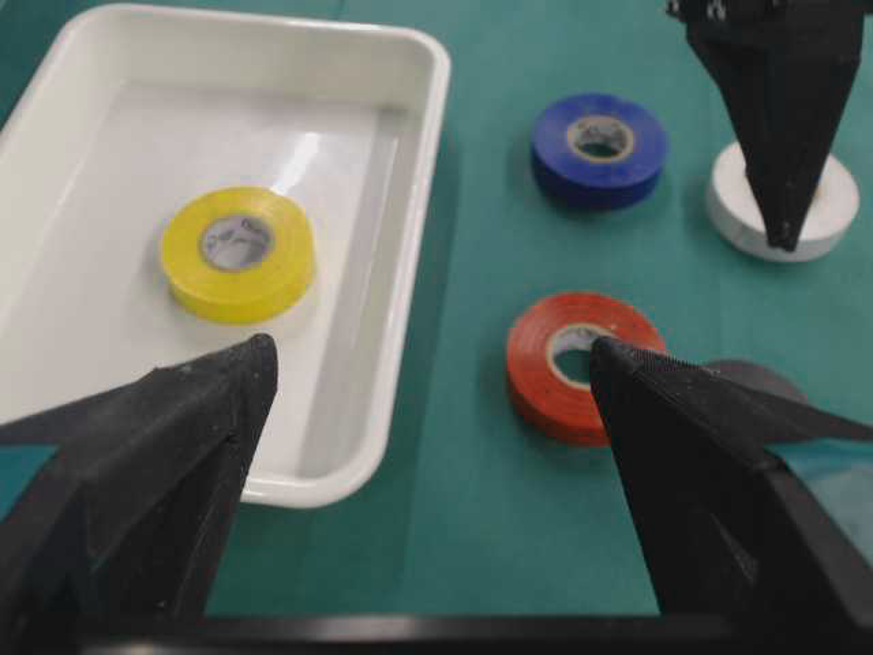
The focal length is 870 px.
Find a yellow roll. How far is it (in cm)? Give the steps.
Location: (293, 246)
Edge pixels: (161, 262), (313, 249)
Size in pixels = sqrt((313 - 161)^2 + (262 - 249)^2) = 153 px
Real size: about 7.3 cm
Distance from the camera = focal length * real size / size in pixels = 870 * 7.3 / 153 = 41.5 cm
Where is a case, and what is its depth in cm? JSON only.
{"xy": [111, 179], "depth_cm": 48.5}
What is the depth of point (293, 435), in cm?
39.5
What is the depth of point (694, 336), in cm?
42.9
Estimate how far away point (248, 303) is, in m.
0.410
